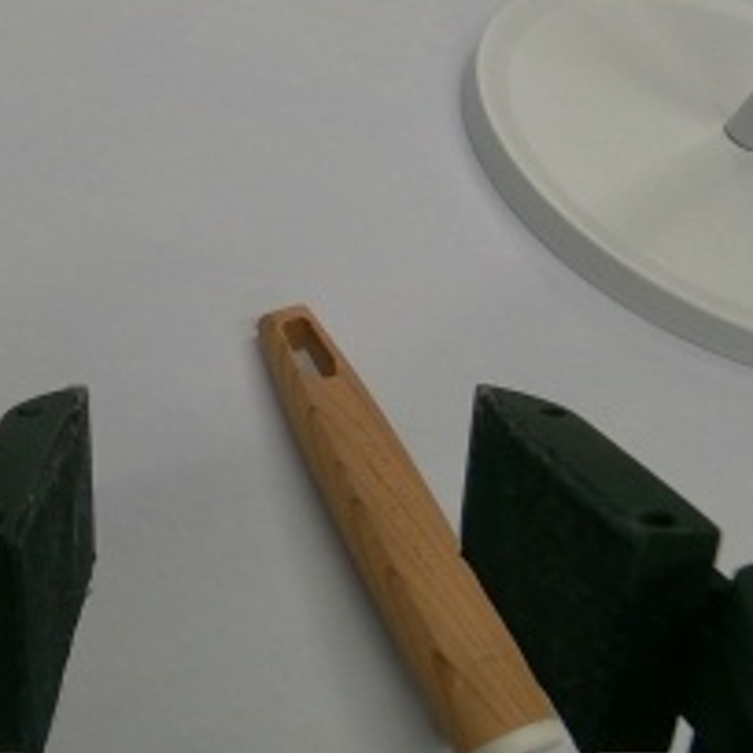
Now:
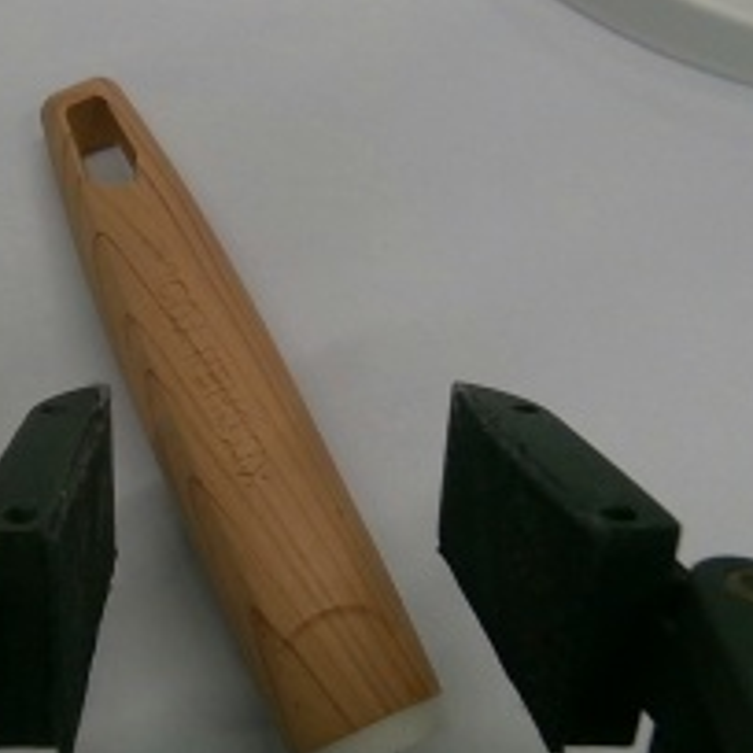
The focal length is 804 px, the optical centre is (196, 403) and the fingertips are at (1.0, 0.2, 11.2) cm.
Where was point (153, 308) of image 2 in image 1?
[357, 458]
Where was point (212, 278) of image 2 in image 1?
[393, 446]
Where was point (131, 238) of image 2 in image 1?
[336, 411]
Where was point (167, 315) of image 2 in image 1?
[367, 464]
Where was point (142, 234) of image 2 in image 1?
[344, 410]
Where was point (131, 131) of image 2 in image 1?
[329, 343]
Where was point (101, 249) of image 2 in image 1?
[315, 418]
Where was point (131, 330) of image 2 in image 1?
[339, 471]
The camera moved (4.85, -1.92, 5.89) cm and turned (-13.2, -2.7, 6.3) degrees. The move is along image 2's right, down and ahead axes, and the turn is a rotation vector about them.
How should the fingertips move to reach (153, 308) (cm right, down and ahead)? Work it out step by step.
In image 1: (357, 458)
Lens distortion: small
With the camera's turn undone = (357, 458) rotated by (13.2, 2.7, -6.3) degrees = (394, 251)
Disparity in x = 394 − 153 = 241 px
Pixels from centre = 394 − 196 = 198 px
Depth = (focal length × move right − pixels from centre × move ahead) / disparity = (804 × 4.85 − 198 × 5.89) / 241 = (3899.4 − 1166.22) / 241 = 2733.18 / 241 = 11.3 cm
Right of the camera = (x − centre x) × depth / focal length = (153 − 196) × 11.3 / 804 = -0.6 cm
Down from the camera = (y − centre y) × depth / focal length = (308 − 403) × 11.3 / 804 = -1.3 cm
From the fingertips = (right, down, depth) − fingertips = (-0.6, -1.3, 11.3) − (1.0, 0.2, 11.2) = (-1.6, -1.5, 0.1) cm
Would closing now pinch that exact spot? maybe
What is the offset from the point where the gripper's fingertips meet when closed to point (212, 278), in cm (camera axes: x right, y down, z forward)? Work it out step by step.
In image 1: (393, 446)
Lens distortion: small
With the camera's turn undone = (393, 446) rotated by (13.2, 2.7, -6.3) degrees = (431, 234)
Disparity in x = 431 − 212 = 219 px
Pixels from centre = 431 − 196 = 235 px
Depth = (focal length × move right − pixels from centre × move ahead) / disparity = (804 × 4.85 − 235 × 5.89) / 219 = (3899.4 − 1384.15) / 219 = 2515.25 / 219 = 11.5 cm
Right of the camera = (x − centre x) × depth / focal length = (212 − 196) × 11.5 / 804 = 0.2 cm
Down from the camera = (y − centre y) × depth / focal length = (278 − 403) × 11.5 / 804 = -1.8 cm
From the fingertips = (right, down, depth) − fingertips = (0.2, -1.8, 11.5) − (1.0, 0.2, 11.2) = (-0.8, -2.0, 0.3) cm
Would closing now pinch that exact spot? maybe
